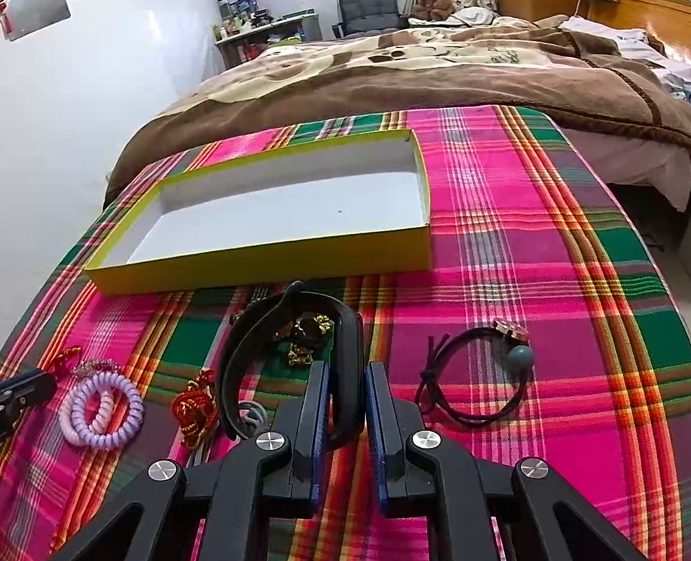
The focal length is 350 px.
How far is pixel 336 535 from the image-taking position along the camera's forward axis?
11.4 centimetres

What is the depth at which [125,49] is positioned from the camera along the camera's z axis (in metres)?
1.366

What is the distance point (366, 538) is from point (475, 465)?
0.081m

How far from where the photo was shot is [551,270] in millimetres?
186

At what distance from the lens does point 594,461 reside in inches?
4.26

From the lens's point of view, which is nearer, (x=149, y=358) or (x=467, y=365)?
(x=467, y=365)

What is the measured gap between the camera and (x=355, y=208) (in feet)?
0.888

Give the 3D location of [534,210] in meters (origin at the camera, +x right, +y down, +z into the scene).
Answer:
(0.140, -0.052, 0.229)

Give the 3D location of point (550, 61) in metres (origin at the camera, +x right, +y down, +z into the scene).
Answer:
(0.658, -0.703, 0.822)

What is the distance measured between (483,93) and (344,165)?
1.706 ft

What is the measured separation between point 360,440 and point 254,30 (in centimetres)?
290.2

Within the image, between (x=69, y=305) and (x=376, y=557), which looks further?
(x=69, y=305)

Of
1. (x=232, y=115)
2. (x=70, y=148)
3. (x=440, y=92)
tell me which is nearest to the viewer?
(x=440, y=92)

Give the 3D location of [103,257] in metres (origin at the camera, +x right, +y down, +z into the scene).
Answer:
(-0.221, -0.022, 0.266)

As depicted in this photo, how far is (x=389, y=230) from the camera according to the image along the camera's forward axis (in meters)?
0.188

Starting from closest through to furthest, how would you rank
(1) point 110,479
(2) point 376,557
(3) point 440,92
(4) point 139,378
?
(2) point 376,557 < (1) point 110,479 < (4) point 139,378 < (3) point 440,92

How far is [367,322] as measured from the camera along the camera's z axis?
19.1cm

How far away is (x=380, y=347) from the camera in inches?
6.99

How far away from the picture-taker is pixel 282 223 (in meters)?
0.275

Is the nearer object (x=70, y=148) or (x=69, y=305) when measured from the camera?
(x=69, y=305)

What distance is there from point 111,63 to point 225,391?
2.069 m

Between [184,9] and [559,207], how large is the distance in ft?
9.052

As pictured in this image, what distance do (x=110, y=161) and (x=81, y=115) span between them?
11.98 inches
